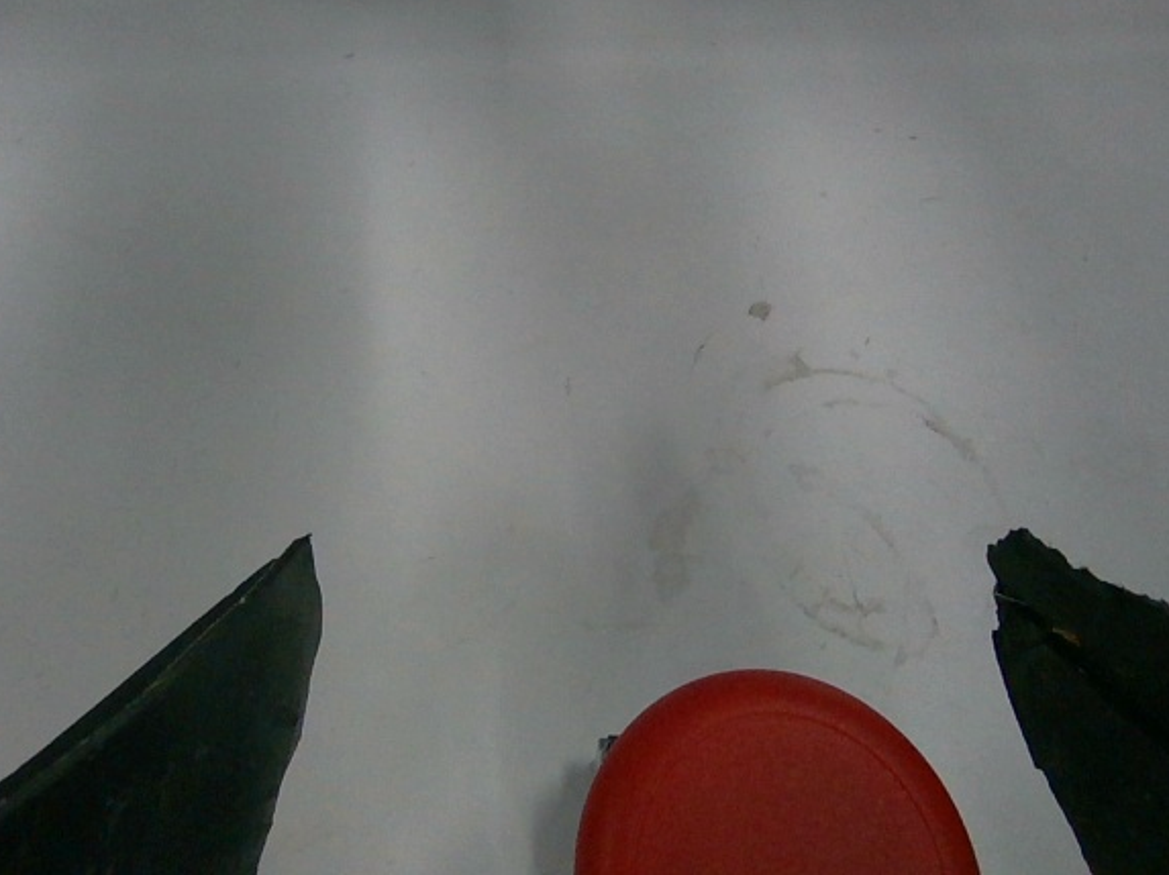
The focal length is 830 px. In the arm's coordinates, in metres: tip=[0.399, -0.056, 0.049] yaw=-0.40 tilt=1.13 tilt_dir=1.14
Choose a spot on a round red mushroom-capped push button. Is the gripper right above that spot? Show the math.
Round red mushroom-capped push button: at (780, 786)
Where the gripper would land: (613, 714)
Gap right in the picture ≈ 0.010 m
Gap up in the picture ≈ -0.024 m
Picture right, in the arm's axes = (cos(yaw), sin(yaw)) = (cos(-0.40), sin(-0.40)) = (0.921, -0.389)
Picture up, in the arm's axes = (-sin(yaw), cos(yaw)) = (0.389, 0.921)
Move = gap right · picture right + gap up · picture up = 0.010 · (0.921, -0.389) + (-0.024) · (0.389, 0.921) = (0.000, -0.026) m
New position = tip + move = (0.399, -0.056) + (0.000, -0.026) = (0.399, -0.082) m
Length of the move = √(0.000² + (-0.026)²) = 0.026 m
Lined up (within 0.02 m)? 0.026 ≥ 0.02, so no
